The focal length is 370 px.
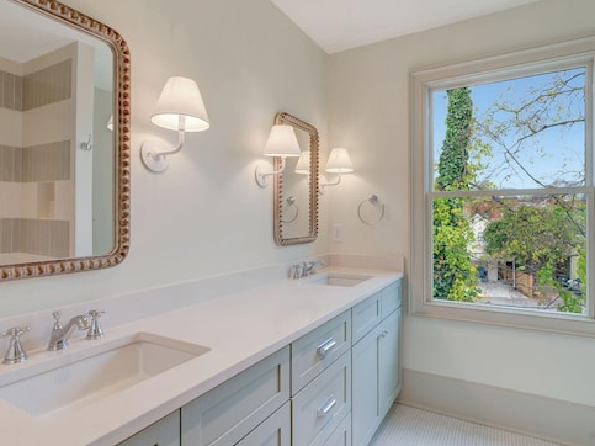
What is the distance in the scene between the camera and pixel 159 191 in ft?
4.80

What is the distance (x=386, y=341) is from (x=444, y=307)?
509mm

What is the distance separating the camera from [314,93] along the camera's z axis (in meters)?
2.60

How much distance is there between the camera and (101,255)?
1.25 m

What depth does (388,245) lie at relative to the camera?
257 centimetres

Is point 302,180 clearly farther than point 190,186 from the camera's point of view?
Yes

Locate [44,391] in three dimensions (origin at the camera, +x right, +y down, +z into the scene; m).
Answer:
(-0.67, 0.44, 0.99)

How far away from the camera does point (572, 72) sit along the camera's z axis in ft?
6.92

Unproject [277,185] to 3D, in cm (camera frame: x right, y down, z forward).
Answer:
(-11, -22, 215)

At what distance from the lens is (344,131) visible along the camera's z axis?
2724 millimetres

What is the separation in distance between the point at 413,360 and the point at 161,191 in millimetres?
1967

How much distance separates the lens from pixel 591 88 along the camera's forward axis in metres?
2.03

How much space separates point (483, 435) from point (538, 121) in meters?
1.88

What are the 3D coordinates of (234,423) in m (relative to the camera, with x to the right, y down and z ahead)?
(-0.17, 0.53, 1.00)

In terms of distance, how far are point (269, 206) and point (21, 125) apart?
1.25 metres

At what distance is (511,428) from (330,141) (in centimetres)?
218

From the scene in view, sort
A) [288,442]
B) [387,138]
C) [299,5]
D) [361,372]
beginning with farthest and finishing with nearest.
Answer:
[387,138], [299,5], [361,372], [288,442]

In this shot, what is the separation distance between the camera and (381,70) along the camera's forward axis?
8.46 feet

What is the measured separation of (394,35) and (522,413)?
250 cm

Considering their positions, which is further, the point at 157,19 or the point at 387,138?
the point at 387,138

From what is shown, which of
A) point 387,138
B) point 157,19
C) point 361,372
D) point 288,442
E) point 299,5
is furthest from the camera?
point 387,138

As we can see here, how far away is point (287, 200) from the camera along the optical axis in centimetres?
226

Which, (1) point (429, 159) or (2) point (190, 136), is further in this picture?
(1) point (429, 159)
